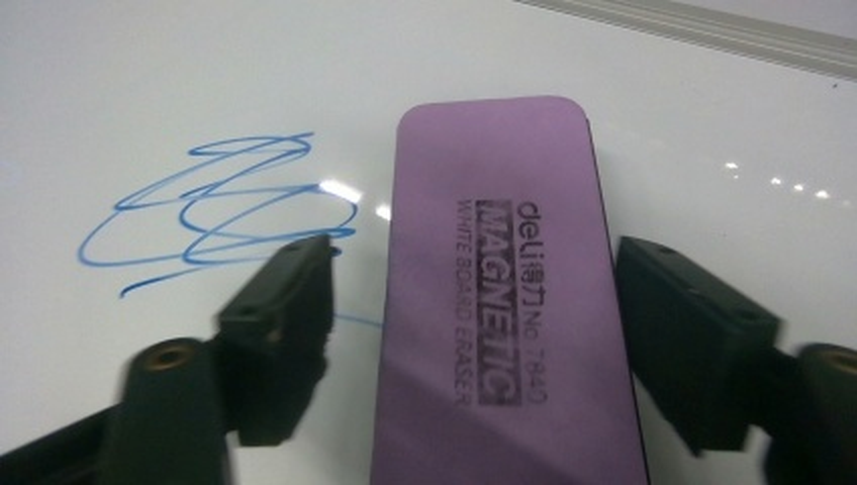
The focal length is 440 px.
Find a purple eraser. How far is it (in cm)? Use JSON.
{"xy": [508, 409], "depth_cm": 7.4}
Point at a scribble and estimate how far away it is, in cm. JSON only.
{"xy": [215, 197], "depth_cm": 15.2}
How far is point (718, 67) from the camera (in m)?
0.152
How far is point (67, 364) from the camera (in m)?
0.132
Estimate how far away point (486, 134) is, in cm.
9.6
